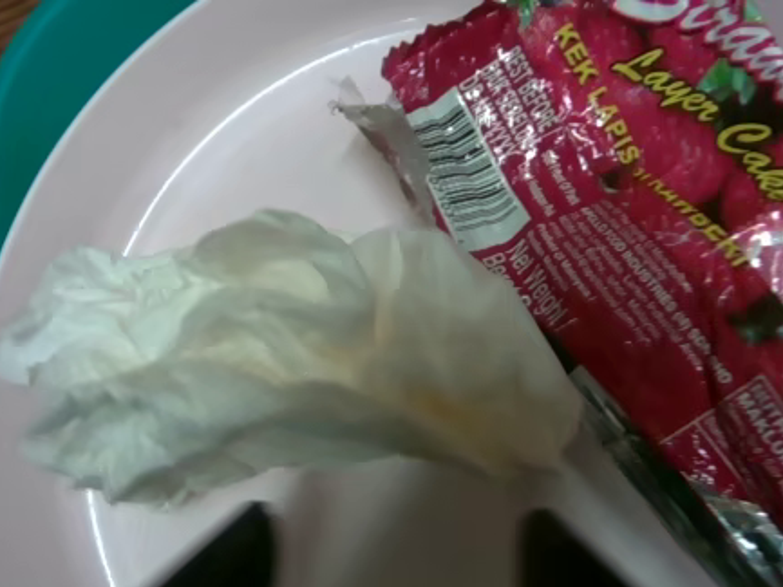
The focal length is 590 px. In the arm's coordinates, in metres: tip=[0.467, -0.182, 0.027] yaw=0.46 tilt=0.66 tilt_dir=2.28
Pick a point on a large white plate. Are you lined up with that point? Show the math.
Large white plate: at (185, 109)
Spot straight below the gripper: (415, 515)
Error right in the picture ≈ -0.046 m
Error up in the picture ≈ 0.082 m
Picture right, in the arm's axes = (cos(yaw), sin(yaw)) = (cos(0.46), sin(0.46)) = (0.896, 0.444)
Picture up, in the arm's axes = (-sin(yaw), cos(yaw)) = (-0.444, 0.896)
Move = error right × picture right + error up × picture up = -0.046 × (0.896, 0.444) + 0.082 × (-0.444, 0.896) = (-0.078, 0.053) m
Goal = tip + move = (0.467, -0.182) + (-0.078, 0.053) = (0.389, -0.129) m
Length of the move = √((-0.078)² + 0.053²) = 0.094 m
Lined up (within 0.02 m)? 0.094 ≥ 0.02, so no
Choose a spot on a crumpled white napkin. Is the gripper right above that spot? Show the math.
Crumpled white napkin: at (275, 363)
Spot straight below the gripper: (415, 515)
Error right in the picture ≈ -0.022 m
Error up in the picture ≈ 0.028 m
Picture right, in the arm's axes = (cos(yaw), sin(yaw)) = (cos(0.46), sin(0.46)) = (0.896, 0.444)
Picture up, in the arm's axes = (-sin(yaw), cos(yaw)) = (-0.444, 0.896)
Move = error right × picture right + error up × picture up = -0.022 × (0.896, 0.444) + 0.028 × (-0.444, 0.896) = (-0.032, 0.015) m
Goal = tip + move = (0.467, -0.182) + (-0.032, 0.015) = (0.435, -0.167) m
Length of the move = √((-0.032)² + 0.015²) = 0.035 m
Lined up (within 0.02 m)? 0.035 ≥ 0.02, so no
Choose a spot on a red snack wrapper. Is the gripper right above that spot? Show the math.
Red snack wrapper: at (671, 237)
Spot straight below the gripper: (415, 515)
Error right in the picture ≈ 0.044 m
Error up in the picture ≈ 0.046 m
Picture right, in the arm's axes = (cos(yaw), sin(yaw)) = (cos(0.46), sin(0.46)) = (0.896, 0.444)
Picture up, in the arm's axes = (-sin(yaw), cos(yaw)) = (-0.444, 0.896)
Move = error right × picture right + error up × picture up = 0.044 × (0.896, 0.444) + 0.046 × (-0.444, 0.896) = (0.019, 0.061) m
Goal = tip + move = (0.467, -0.182) + (0.019, 0.061) = (0.486, -0.121) m
Length of the move = √(0.019² + 0.061²) = 0.064 m
Lined up (within 0.02 m)? 0.064 ≥ 0.02, so no
